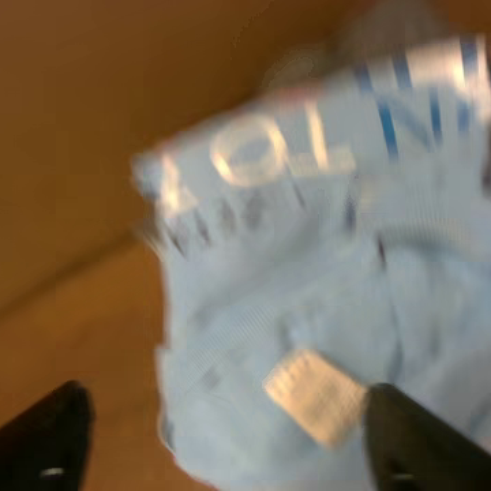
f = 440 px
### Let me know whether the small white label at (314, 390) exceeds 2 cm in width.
Yes.

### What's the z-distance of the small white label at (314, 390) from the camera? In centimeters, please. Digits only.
20.3

